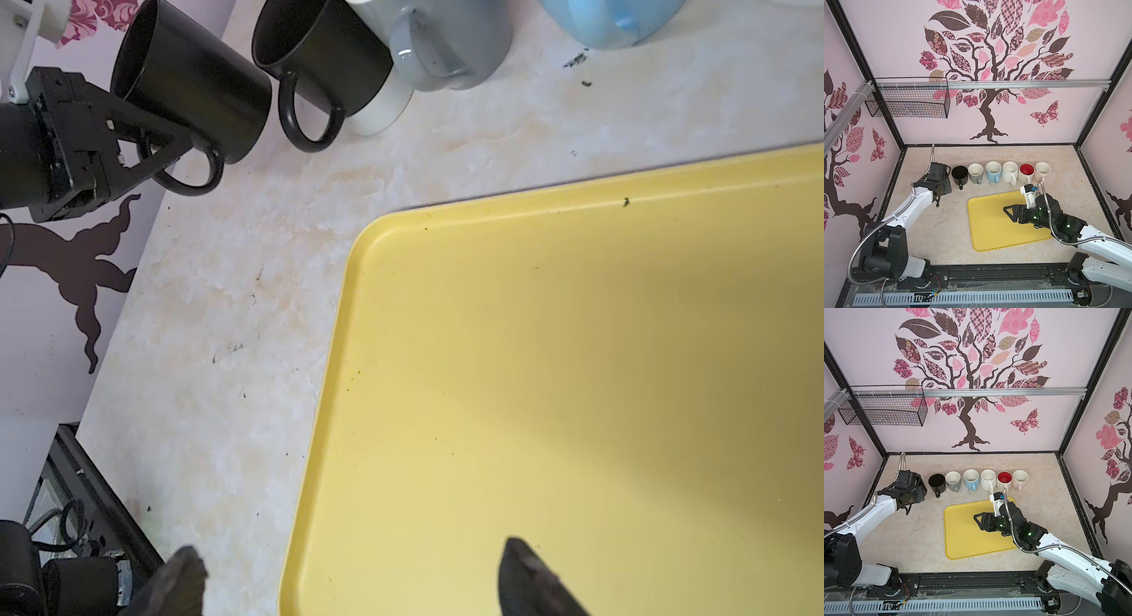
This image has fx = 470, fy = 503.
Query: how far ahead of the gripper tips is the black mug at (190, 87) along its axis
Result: approximately 29.0cm
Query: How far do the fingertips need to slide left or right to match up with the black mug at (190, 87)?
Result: 11.4cm left
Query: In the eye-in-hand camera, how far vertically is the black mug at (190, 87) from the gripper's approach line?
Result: 7.1cm up
